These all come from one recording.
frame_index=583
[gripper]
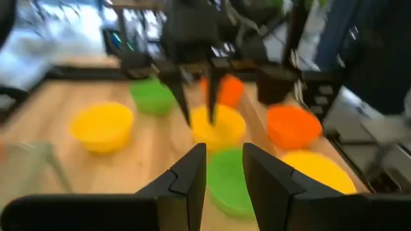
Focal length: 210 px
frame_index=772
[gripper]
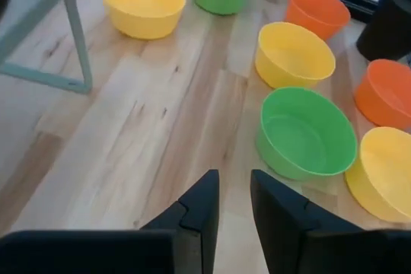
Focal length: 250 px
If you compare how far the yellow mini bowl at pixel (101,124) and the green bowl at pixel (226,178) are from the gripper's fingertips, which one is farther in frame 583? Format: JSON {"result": "yellow mini bowl"}
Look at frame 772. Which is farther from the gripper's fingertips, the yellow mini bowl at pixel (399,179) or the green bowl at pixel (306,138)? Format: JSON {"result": "yellow mini bowl"}
